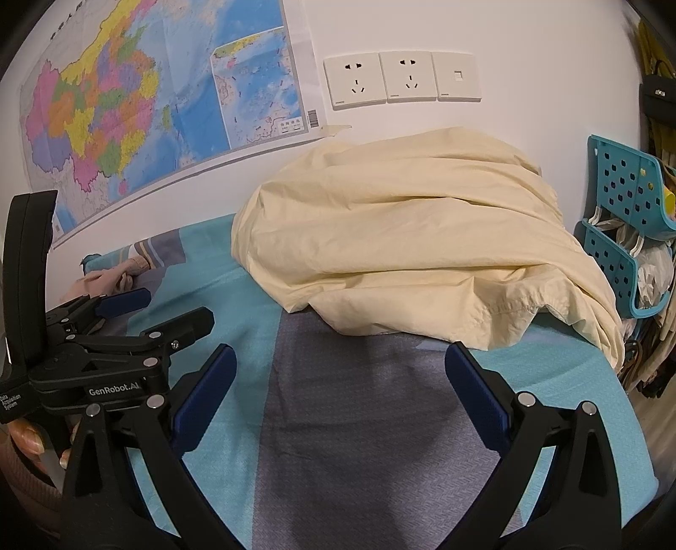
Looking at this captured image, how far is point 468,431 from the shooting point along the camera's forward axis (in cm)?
15.9

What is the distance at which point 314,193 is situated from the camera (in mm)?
305

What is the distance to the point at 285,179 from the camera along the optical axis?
1.109ft

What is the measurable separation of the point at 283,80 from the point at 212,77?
0.118 metres

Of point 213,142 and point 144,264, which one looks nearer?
point 213,142

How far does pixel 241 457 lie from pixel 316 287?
18.1cm

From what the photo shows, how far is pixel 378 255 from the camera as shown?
240 millimetres

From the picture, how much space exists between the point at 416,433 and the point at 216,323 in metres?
0.263

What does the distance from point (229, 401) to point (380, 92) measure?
441 millimetres

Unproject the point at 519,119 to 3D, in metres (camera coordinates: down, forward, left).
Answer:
(-0.275, 0.314, -0.314)

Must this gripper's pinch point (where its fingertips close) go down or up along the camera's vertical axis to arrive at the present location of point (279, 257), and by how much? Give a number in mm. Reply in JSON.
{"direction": "up", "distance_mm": 58}

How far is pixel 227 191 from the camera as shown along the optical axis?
41.7 centimetres

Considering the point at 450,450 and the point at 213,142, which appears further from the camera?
the point at 213,142

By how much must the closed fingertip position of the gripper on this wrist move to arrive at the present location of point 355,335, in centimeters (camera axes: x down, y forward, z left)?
(2.3, 12.8, -1.4)

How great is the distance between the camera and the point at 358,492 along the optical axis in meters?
0.140

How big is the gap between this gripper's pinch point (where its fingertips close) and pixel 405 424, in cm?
10.7

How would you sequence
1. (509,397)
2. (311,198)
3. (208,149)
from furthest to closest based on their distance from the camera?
(208,149) → (311,198) → (509,397)

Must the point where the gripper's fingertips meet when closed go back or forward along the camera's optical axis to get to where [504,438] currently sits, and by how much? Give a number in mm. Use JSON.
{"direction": "back", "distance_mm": 72}

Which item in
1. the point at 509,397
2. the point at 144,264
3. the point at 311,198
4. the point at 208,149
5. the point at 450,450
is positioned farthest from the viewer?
the point at 144,264

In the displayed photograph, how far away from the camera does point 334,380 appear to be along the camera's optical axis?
22.3 cm

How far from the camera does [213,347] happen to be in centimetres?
27.4

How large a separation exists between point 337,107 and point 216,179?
0.238 meters

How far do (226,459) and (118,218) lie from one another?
56.1cm

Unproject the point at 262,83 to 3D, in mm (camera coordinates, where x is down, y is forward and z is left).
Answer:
(-291, 302, 117)

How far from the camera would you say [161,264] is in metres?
0.473

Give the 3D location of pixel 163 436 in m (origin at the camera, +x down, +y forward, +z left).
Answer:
(0.044, 0.049, 0.049)
